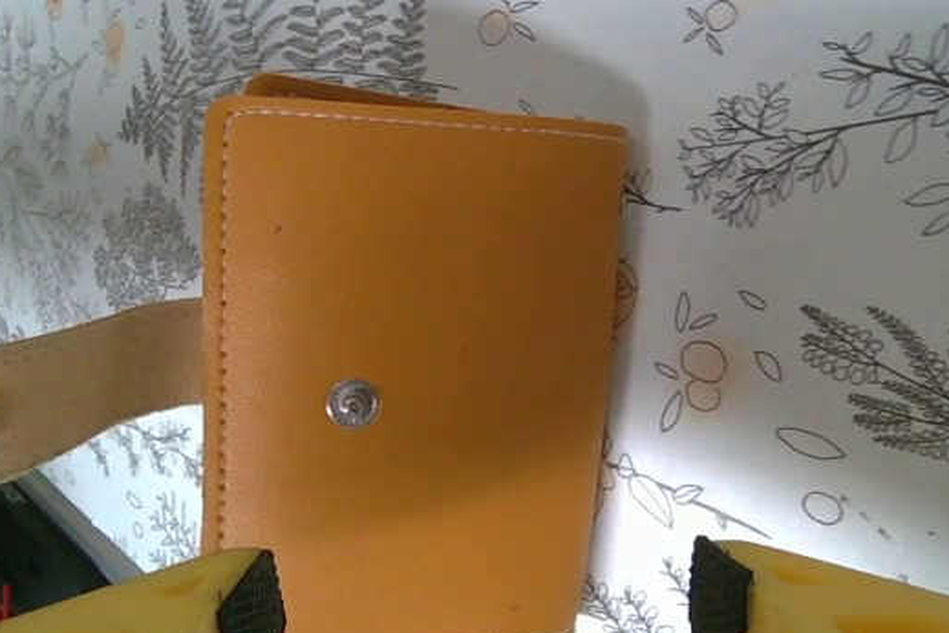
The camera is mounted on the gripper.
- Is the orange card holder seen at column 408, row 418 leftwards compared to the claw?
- yes
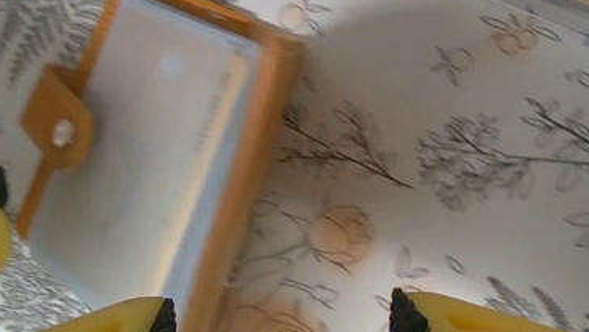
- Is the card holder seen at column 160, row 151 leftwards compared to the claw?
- yes
